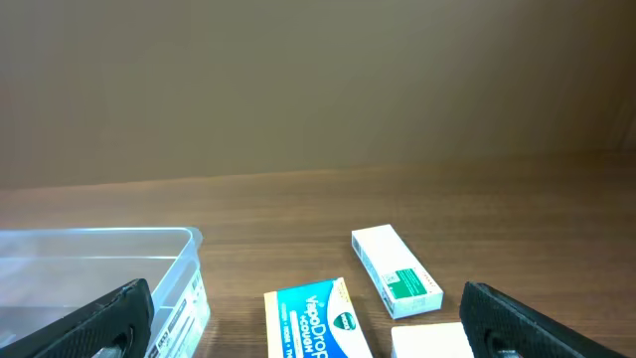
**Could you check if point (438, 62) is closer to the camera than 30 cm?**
No.

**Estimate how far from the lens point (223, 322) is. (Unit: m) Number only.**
0.320

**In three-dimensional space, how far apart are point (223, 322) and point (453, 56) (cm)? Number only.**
52.6

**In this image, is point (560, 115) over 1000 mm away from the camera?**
No.

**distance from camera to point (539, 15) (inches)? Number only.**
20.1

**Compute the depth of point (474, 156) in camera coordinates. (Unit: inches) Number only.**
24.5

